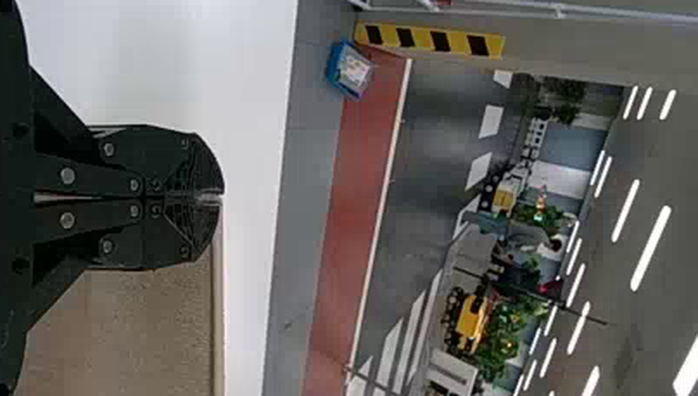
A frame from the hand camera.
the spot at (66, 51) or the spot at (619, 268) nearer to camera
The closer one is the spot at (66, 51).

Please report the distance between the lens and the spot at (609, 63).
1.57 m or so.

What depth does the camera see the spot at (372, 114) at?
Around 2.58 m.

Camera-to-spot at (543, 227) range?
8.49 m or so.

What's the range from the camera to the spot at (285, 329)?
The camera is 2.35 m from the spot at (285, 329).

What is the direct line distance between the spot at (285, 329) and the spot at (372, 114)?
Roughly 1.52 m in a straight line.

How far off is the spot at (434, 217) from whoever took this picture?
Depth: 4.96 m.

